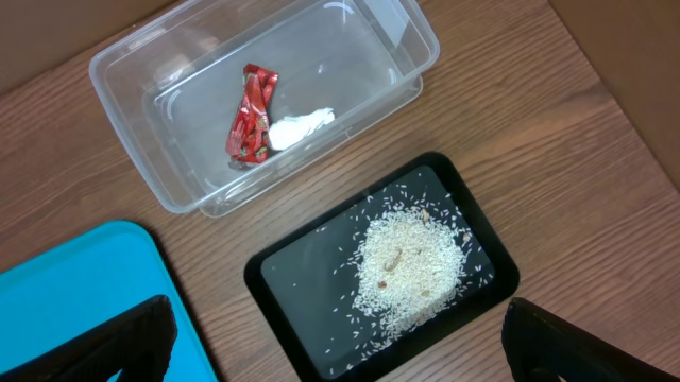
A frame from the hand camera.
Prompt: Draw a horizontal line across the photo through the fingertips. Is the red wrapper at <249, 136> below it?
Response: No.

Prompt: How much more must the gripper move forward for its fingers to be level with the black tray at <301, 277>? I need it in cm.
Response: 26.7 cm forward.

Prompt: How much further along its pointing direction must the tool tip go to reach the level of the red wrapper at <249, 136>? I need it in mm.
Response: About 318 mm.

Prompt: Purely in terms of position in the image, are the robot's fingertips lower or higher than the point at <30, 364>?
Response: The robot's fingertips are higher in the image.

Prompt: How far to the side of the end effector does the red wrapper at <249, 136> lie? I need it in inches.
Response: 4.1 in to the left, approximately.

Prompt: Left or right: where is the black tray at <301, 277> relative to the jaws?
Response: That's left.

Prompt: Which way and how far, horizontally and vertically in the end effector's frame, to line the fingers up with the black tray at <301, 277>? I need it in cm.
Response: Move 4.6 cm to the left and 20.2 cm down.

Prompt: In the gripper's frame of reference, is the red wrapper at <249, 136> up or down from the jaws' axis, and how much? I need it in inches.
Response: Move the gripper 1.5 in down.

